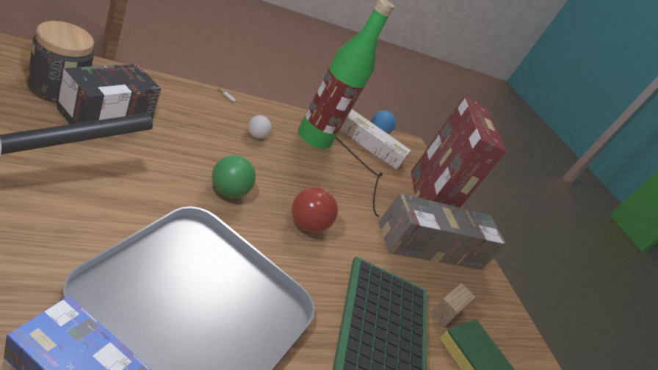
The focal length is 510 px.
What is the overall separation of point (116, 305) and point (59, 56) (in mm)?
385

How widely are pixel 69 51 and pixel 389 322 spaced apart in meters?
0.600

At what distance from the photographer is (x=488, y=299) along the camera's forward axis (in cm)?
89.3

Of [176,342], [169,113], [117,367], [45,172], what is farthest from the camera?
[169,113]

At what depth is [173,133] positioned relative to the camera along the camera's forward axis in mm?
848

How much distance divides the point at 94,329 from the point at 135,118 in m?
0.275

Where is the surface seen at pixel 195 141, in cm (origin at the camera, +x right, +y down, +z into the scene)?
(-22.6, -7.4, 85.8)

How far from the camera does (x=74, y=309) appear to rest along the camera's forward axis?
48.1 centimetres

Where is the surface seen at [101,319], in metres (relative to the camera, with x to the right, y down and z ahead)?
(-0.248, 0.147, 0.553)

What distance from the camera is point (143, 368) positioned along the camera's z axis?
0.469 m

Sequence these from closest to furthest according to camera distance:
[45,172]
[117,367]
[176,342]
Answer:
[117,367], [176,342], [45,172]

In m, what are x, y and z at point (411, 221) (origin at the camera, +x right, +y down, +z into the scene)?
(0.135, 0.059, 0.827)

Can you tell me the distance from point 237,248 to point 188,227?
7.4 centimetres

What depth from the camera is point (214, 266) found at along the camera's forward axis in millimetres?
674

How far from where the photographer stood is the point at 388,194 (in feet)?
3.280

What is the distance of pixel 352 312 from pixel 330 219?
148 millimetres

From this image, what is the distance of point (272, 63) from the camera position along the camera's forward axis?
2.749 m

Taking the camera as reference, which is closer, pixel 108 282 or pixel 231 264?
pixel 108 282

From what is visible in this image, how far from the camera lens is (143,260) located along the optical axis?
0.633 m

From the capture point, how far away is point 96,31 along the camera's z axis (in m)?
2.223

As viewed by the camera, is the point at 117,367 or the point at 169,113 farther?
the point at 169,113

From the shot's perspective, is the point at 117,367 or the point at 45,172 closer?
the point at 117,367

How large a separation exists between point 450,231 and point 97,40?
1.910 m
